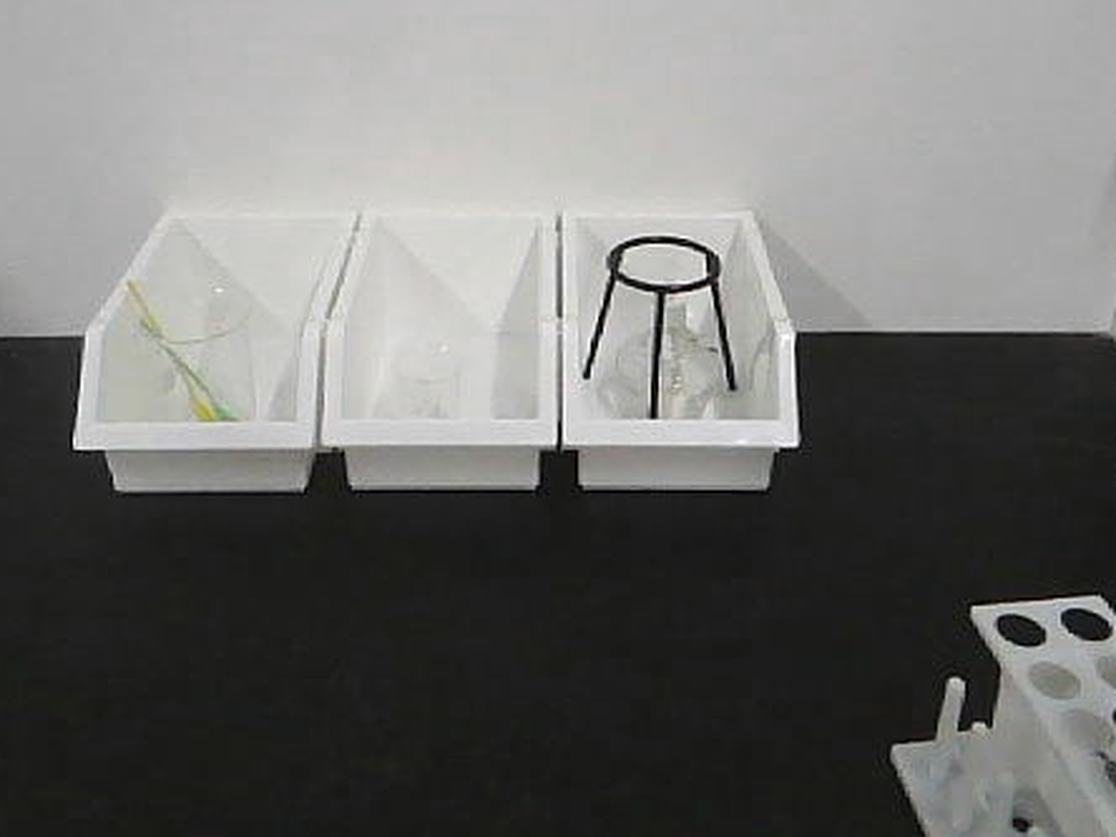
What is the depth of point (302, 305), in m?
1.007
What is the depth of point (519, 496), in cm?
83.8
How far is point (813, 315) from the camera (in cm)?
102.9
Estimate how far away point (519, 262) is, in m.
0.996
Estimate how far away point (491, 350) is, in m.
1.013
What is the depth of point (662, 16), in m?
0.924
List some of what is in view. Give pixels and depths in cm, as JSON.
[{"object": "small clear glass beaker", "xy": [428, 368], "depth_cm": 97.0}, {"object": "clear glass flask", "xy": [692, 385], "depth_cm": 92.0}, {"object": "black wire tripod stand", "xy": [617, 250], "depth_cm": 98.9}, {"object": "clear beaker with yellow stick", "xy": [207, 353], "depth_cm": 99.0}]
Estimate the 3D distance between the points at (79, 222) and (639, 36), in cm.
47.3
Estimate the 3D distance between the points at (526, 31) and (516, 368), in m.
0.265
